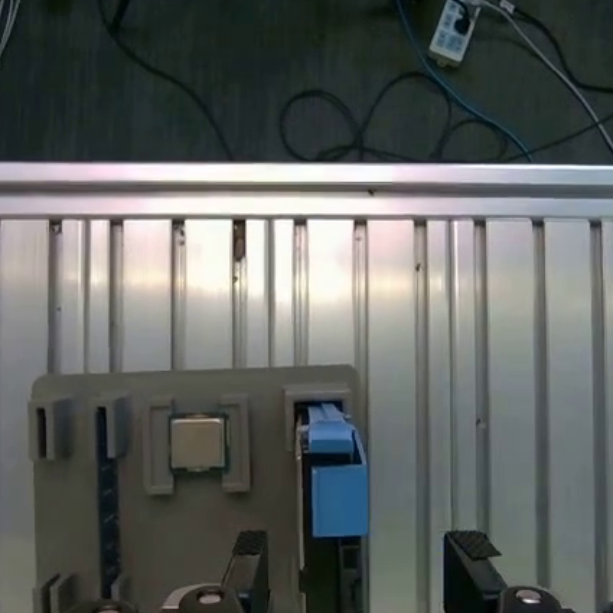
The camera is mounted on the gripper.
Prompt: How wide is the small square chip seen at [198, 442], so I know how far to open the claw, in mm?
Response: 33

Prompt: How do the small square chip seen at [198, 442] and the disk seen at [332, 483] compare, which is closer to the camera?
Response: disk

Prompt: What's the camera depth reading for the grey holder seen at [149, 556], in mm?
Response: 358

